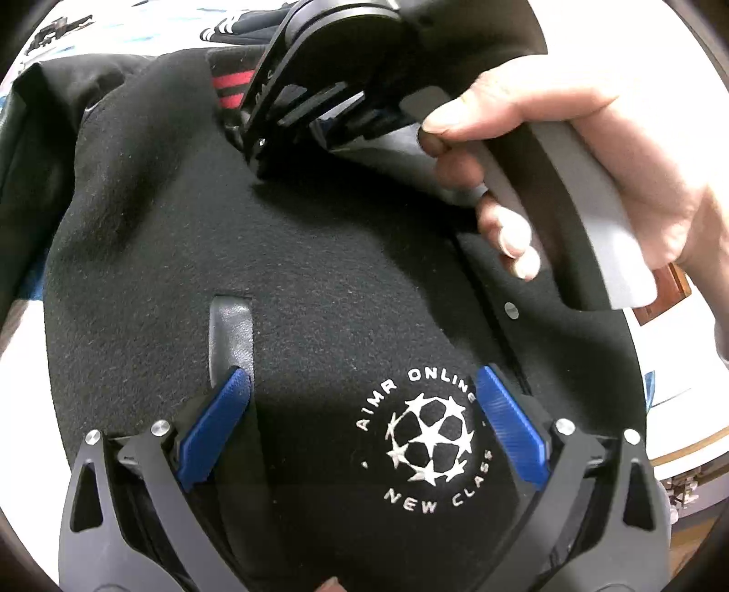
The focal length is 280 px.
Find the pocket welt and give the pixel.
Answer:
(229, 332)

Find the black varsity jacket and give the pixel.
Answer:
(318, 254)

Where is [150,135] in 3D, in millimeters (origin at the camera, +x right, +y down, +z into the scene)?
(-180, -136, 155)

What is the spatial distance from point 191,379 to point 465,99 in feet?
0.479

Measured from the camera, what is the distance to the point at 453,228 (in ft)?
0.597

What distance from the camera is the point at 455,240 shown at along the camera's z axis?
0.178 metres

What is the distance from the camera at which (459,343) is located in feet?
0.468

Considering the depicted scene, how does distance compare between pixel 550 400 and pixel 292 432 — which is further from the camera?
pixel 550 400

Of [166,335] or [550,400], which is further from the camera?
[550,400]

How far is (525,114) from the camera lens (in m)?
0.057

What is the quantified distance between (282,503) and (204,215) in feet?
0.500

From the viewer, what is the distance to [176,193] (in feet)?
0.457

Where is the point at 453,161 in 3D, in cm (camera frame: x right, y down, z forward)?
(3.2, -4.7, 8.7)

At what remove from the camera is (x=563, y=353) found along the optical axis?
0.159 metres

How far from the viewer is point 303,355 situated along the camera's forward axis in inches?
4.73

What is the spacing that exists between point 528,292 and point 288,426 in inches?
6.93

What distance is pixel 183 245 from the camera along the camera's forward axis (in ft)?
0.413

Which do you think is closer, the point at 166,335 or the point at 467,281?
the point at 166,335

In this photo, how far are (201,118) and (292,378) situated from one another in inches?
9.22
